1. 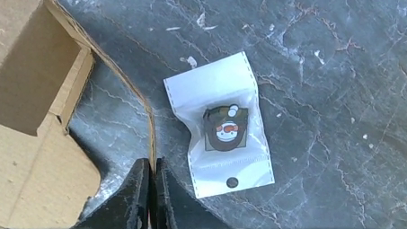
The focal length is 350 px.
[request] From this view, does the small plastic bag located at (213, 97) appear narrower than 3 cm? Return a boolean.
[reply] false
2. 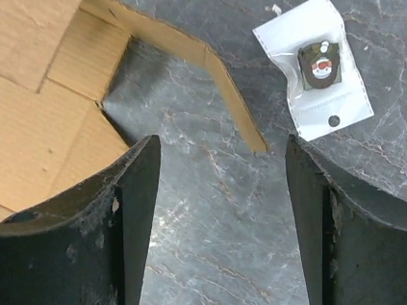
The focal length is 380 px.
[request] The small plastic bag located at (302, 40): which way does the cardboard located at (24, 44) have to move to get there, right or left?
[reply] right
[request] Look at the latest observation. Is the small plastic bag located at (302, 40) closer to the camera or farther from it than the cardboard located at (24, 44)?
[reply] farther
